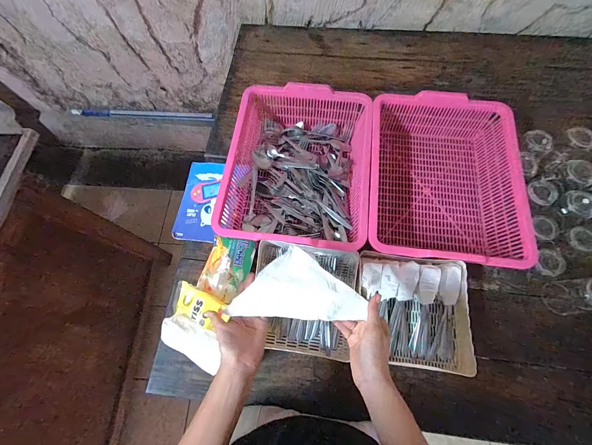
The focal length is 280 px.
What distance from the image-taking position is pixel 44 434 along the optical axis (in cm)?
72.8

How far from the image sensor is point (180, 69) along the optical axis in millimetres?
1195

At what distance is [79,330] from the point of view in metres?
0.820

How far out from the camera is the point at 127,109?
143.1 cm

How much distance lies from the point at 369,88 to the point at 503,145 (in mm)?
388

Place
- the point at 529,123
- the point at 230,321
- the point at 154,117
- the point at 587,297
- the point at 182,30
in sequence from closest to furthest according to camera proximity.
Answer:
the point at 230,321 → the point at 587,297 → the point at 529,123 → the point at 182,30 → the point at 154,117

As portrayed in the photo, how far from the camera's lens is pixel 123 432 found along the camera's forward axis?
1.029m

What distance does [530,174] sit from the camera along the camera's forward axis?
59.0 centimetres

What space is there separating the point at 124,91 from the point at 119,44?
0.268m

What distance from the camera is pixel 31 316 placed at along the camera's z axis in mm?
672

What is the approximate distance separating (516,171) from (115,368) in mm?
1304

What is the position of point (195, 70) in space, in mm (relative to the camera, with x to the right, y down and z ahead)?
(-433, -652, 1194)

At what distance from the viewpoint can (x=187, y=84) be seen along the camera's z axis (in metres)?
1.266

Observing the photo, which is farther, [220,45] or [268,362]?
[220,45]

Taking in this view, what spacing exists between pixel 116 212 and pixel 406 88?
1.459 meters

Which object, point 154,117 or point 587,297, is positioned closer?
point 587,297

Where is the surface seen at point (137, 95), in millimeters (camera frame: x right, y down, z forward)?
(-772, -617, 1354)

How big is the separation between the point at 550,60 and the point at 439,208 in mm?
572

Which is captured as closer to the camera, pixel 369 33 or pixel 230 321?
pixel 230 321

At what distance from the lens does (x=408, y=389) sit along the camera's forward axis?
535mm

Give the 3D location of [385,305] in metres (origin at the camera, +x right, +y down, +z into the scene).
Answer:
(0.181, 0.167, 0.560)

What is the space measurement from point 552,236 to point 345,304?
1.489 feet

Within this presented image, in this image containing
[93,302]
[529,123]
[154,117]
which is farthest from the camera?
[154,117]
